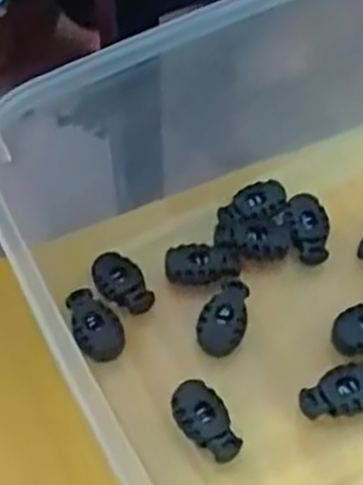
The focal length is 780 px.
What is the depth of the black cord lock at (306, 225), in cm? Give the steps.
Opposite edges: (302, 193), (316, 265)
Physical size ≈ 2.9 cm
Apparent size = √((316 − 302)² + (265 − 193)²) = 73 px
Distance from the camera = focal length × physical size ÷ apparent size = 780 × 2.9 ÷ 73 = 31.0 cm
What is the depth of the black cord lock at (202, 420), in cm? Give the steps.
Opposite edges: (178, 385), (235, 457)
Physical size ≈ 3.1 cm
Apparent size = √((235 − 178)² + (457 − 385)²) = 92 px
Distance from the camera = focal length × physical size ÷ apparent size = 780 × 3.1 ÷ 92 = 26.3 cm
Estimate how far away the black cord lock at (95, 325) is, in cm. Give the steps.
Opposite edges: (77, 289), (112, 360)
Physical size ≈ 2.9 cm
Apparent size = √((112 − 77)² + (360 − 289)²) = 79 px
Distance from the camera = focal length × physical size ÷ apparent size = 780 × 2.9 ÷ 79 = 28.6 cm
